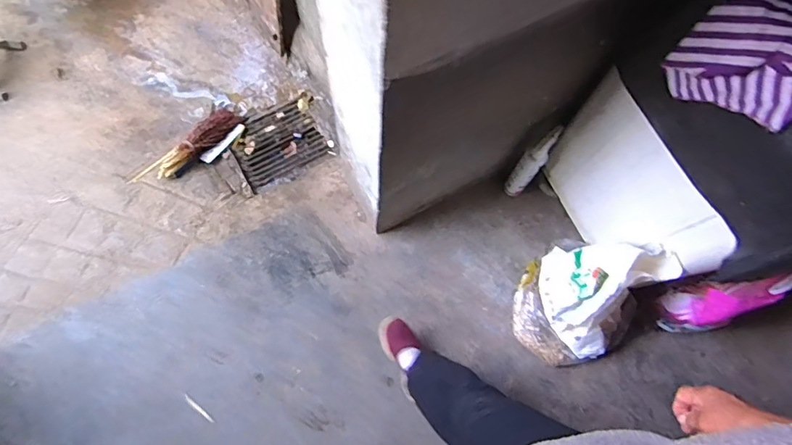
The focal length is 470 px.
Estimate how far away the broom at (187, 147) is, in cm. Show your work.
Endpoints: (133, 182), (225, 107)
Physical size ≈ 40.2 cm
Apparent size = √((225 - 133)² + (182 - 107)²) = 119 px
Distance from the camera = focal length × physical size / apparent size = 470 × 40.2 / 119 = 158.8 cm
